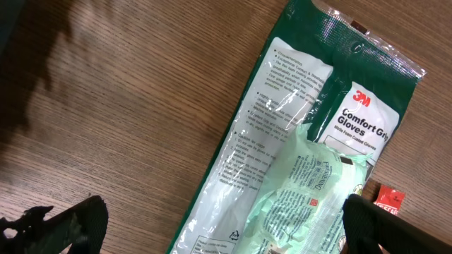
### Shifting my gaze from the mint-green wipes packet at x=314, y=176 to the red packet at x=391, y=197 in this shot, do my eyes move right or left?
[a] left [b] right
[b]

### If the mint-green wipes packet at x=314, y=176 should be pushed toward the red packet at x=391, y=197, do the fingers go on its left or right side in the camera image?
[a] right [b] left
[b]

